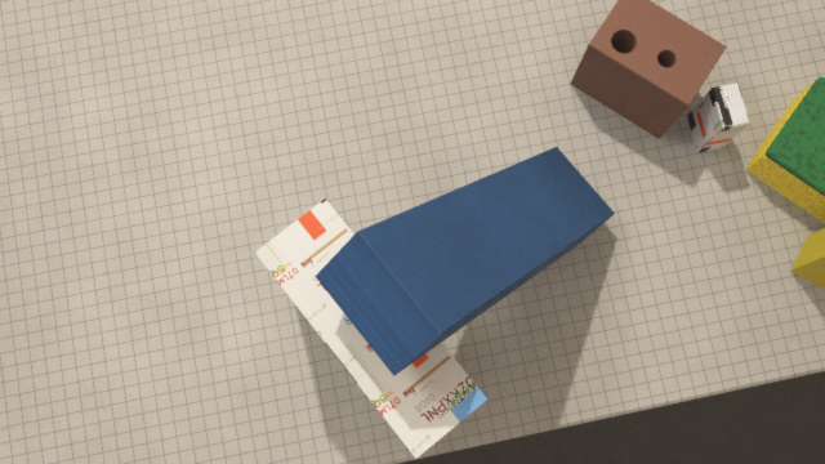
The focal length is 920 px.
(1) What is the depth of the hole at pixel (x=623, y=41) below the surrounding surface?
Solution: 2.5 cm.
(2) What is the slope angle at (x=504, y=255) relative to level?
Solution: 50 deg.
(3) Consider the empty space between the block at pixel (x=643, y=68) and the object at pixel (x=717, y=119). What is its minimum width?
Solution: 0.6 cm.
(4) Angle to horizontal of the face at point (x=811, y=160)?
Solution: 0 deg.
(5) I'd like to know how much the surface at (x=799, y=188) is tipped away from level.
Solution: 90 deg.
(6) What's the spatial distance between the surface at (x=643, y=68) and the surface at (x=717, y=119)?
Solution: 5.6 cm.
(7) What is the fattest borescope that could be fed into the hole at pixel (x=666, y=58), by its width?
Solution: 1.1 cm.
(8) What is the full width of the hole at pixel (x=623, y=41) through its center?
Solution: 1.5 cm.
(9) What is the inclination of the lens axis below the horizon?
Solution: 78 deg.
